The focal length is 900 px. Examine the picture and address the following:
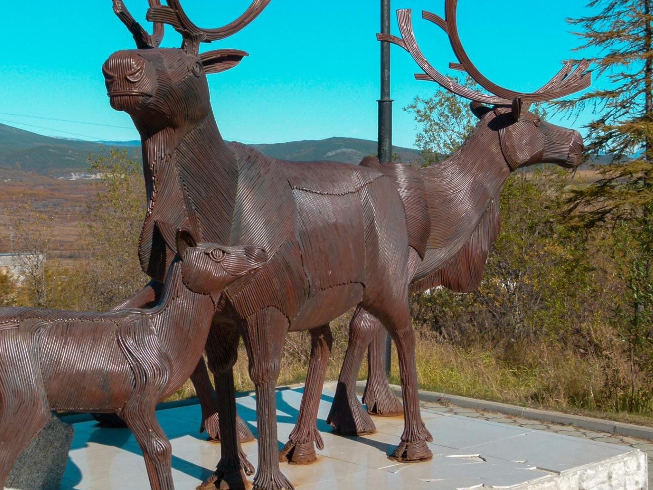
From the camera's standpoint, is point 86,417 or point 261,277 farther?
point 86,417

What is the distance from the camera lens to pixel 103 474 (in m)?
5.86

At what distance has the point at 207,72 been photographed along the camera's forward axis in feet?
15.7

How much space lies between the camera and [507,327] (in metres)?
13.4

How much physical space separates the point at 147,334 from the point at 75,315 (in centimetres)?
37

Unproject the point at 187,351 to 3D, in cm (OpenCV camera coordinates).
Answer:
(-69, 53, 443)

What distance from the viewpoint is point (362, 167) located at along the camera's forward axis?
604cm

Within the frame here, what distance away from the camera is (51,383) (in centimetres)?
413

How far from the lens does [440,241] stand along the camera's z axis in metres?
6.44

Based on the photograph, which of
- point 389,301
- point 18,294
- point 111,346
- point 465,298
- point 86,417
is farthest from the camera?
point 18,294

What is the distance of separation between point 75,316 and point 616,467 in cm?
387

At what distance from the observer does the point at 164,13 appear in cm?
454

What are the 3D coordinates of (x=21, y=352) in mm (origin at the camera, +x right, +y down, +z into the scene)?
(-1398, 491, 4073)

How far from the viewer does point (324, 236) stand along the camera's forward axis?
537cm

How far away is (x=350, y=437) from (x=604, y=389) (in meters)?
4.06

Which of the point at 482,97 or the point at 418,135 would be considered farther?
the point at 418,135

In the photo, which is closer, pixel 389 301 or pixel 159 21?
pixel 159 21

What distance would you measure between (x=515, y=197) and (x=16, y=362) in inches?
405

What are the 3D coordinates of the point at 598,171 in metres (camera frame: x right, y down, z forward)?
(4.39, -1.19, 14.65)

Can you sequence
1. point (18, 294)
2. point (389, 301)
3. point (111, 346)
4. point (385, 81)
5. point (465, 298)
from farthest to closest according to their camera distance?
point (18, 294) → point (465, 298) → point (385, 81) → point (389, 301) → point (111, 346)

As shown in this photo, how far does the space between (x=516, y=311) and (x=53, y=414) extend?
30.3 feet

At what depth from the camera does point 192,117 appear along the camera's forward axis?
455 cm

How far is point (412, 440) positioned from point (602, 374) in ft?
15.1
